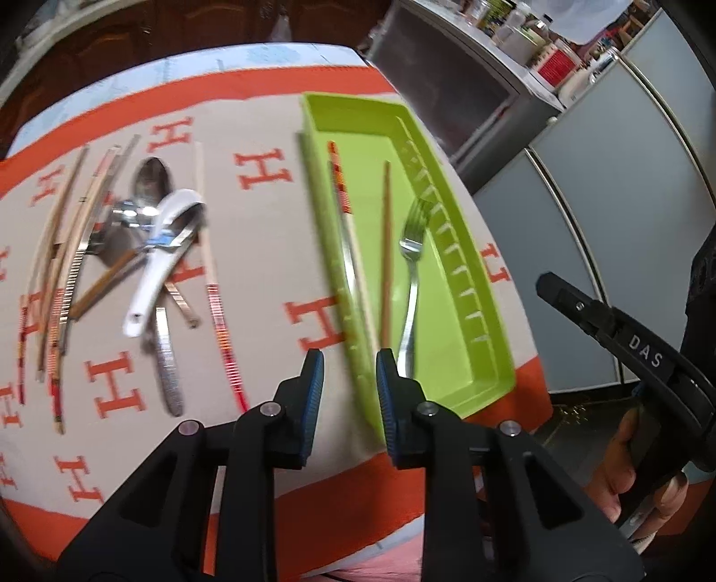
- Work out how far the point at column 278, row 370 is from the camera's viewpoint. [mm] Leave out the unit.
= 182
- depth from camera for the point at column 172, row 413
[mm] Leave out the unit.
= 147
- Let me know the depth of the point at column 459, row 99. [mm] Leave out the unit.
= 558
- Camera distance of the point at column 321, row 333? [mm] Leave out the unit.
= 201
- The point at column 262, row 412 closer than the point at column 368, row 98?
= yes
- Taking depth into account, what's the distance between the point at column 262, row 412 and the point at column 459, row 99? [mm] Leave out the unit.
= 763
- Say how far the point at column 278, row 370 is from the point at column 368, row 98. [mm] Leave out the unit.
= 271
